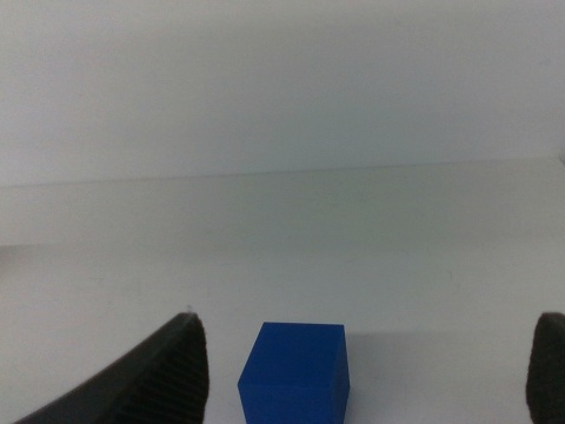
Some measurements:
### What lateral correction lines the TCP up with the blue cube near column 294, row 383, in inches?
Probably 1.1in left.

